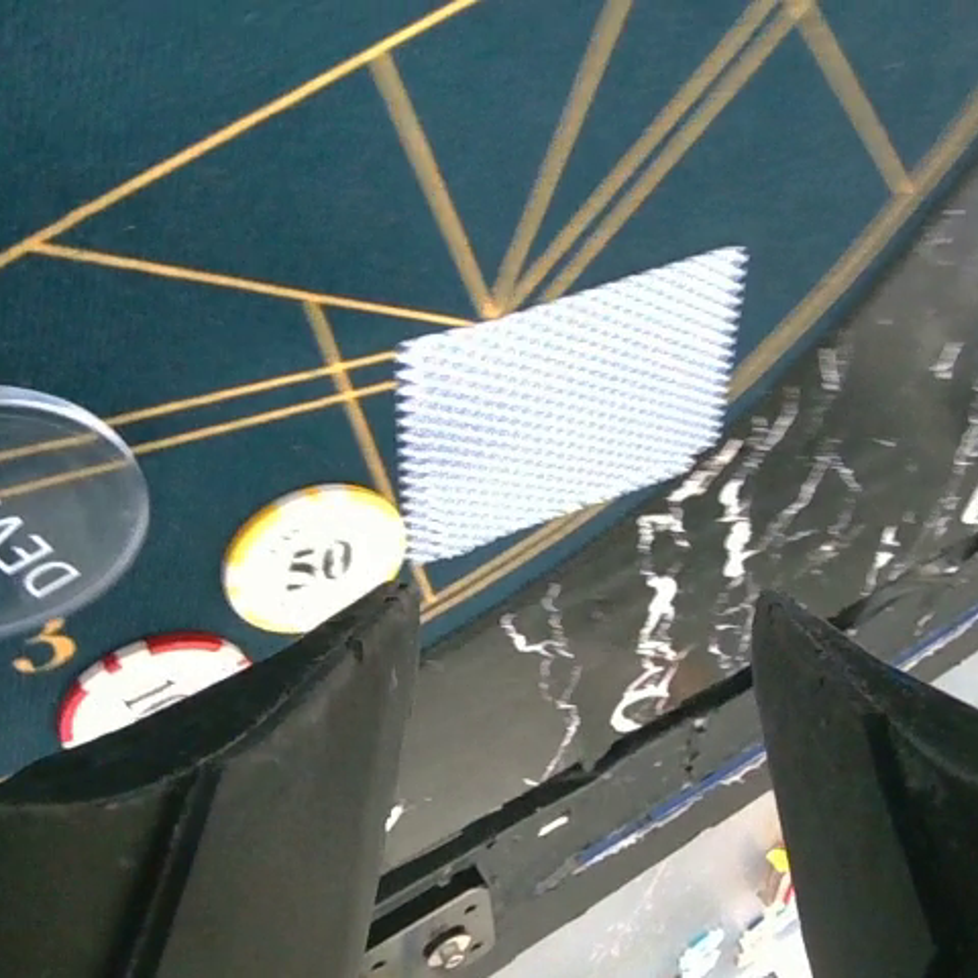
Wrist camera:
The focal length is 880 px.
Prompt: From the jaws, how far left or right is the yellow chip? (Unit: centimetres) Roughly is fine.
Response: left: 6

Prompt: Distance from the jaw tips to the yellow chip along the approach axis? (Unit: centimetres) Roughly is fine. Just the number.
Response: 3

